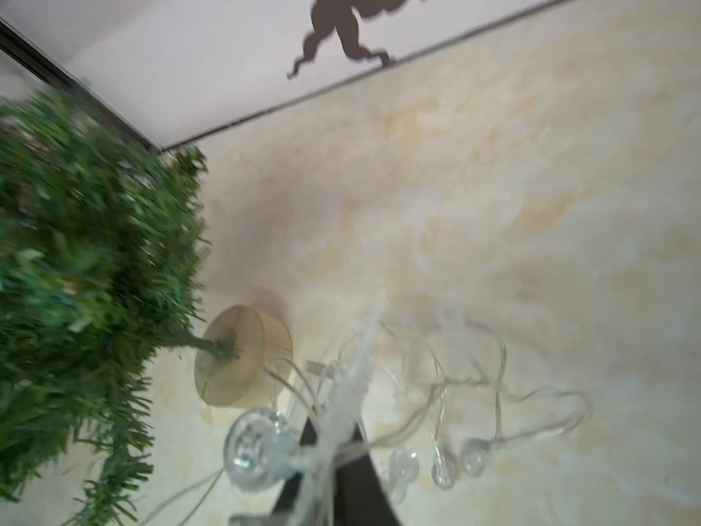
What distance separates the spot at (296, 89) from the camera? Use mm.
~565 millimetres

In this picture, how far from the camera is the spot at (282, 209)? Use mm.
~434 millimetres

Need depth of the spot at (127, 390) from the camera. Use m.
~0.175 metres

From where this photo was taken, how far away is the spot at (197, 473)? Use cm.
~31.4 centimetres

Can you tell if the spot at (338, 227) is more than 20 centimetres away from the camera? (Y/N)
Y

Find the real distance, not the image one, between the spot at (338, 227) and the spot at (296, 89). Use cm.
~34.7 centimetres

